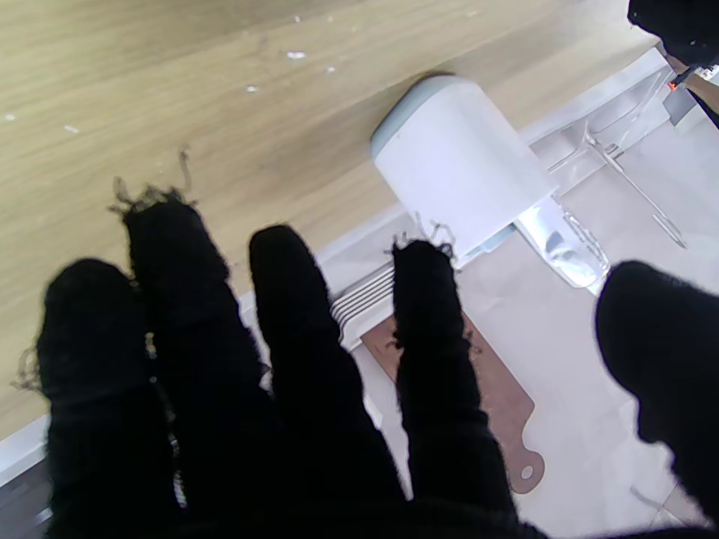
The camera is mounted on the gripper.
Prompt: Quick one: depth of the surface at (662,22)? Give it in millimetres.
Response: 308 millimetres

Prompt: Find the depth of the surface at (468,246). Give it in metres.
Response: 0.290 metres

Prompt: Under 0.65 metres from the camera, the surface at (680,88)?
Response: no

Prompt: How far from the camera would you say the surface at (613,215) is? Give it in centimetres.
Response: 77.3 centimetres

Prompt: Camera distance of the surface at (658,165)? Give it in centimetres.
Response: 84.5 centimetres

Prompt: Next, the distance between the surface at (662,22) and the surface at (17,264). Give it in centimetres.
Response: 45.1 centimetres

